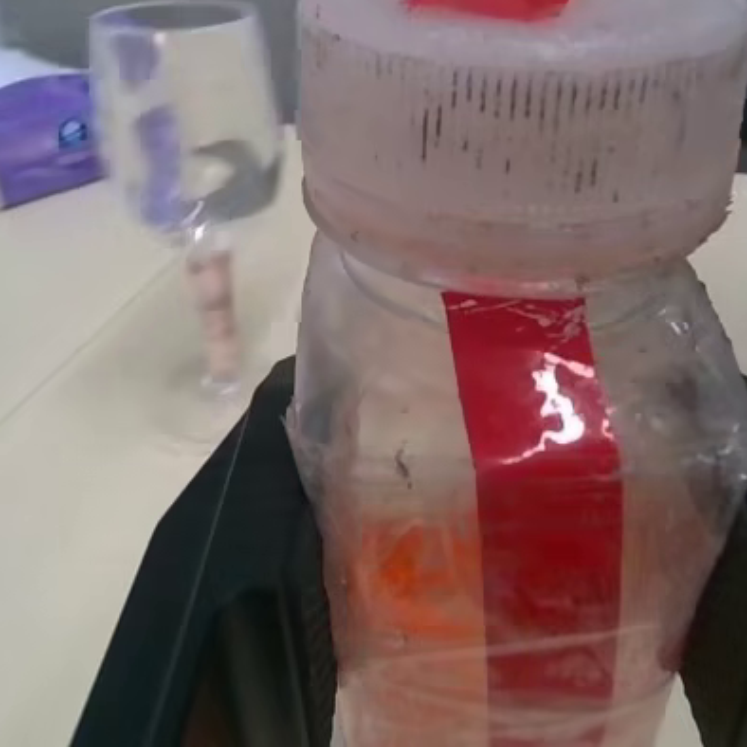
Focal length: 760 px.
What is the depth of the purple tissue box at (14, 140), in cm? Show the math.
True span ~ 7.7 cm
Endpoints: (5, 87), (26, 201)
Span in the image = sqrt((26 - 5)**2 + (201 - 87)**2) = 116 px
Depth = focal length * true span / span in the image = 760 * 7.7 / 116 = 50.4 cm
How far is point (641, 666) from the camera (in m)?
0.070
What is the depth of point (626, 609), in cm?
6.5
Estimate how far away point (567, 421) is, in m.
0.058
